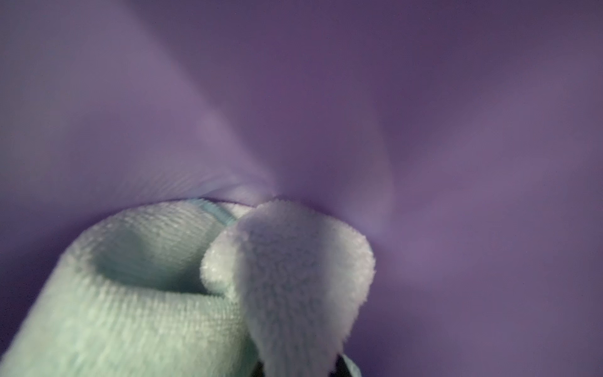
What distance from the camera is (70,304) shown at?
2.27 inches

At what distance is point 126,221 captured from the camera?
0.234 feet

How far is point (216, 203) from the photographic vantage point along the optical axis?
8.5 cm

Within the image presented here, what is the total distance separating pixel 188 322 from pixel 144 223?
34 mm

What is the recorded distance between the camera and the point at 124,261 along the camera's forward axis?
2.68 inches

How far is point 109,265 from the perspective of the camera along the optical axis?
65 millimetres

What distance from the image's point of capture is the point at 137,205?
76 millimetres

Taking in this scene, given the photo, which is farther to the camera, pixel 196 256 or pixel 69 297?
pixel 196 256

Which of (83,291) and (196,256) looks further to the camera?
(196,256)

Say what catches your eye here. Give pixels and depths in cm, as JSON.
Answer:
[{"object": "cloth", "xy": [164, 294], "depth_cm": 6.8}]

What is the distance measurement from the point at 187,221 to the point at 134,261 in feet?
0.063

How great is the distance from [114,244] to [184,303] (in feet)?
0.093

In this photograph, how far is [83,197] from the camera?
0.066 m

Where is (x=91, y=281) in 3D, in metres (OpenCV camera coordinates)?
(-0.059, 0.026, 0.061)

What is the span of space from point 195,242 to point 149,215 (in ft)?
0.058

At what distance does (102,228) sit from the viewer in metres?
0.068

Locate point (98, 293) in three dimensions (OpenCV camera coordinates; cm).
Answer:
(-5.7, 2.9, 6.0)
